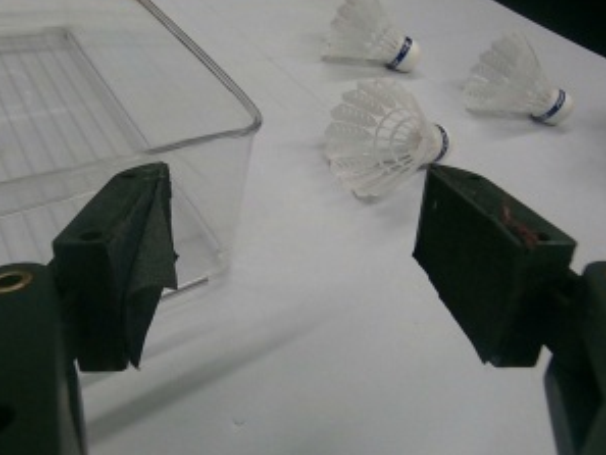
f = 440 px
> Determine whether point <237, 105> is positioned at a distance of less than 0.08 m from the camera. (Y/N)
N.
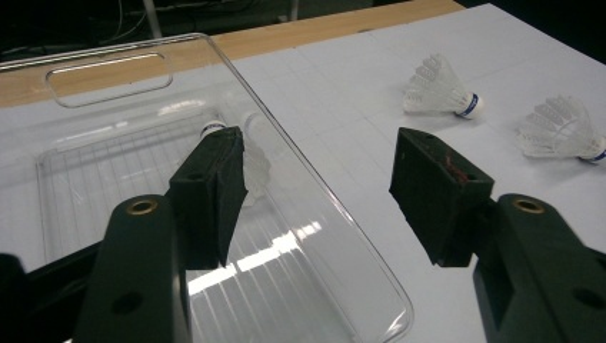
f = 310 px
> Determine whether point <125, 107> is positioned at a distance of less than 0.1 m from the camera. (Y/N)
N.
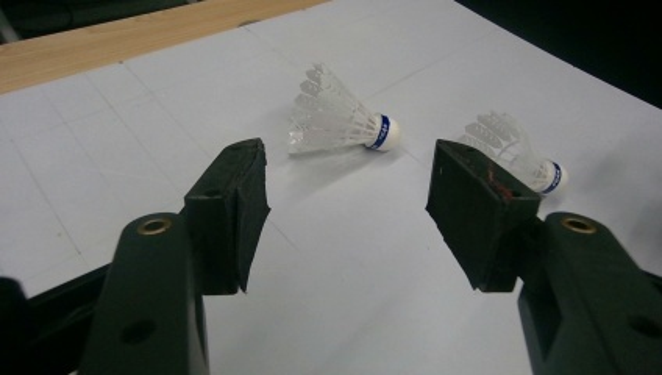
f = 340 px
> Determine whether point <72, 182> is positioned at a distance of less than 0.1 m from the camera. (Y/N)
N.
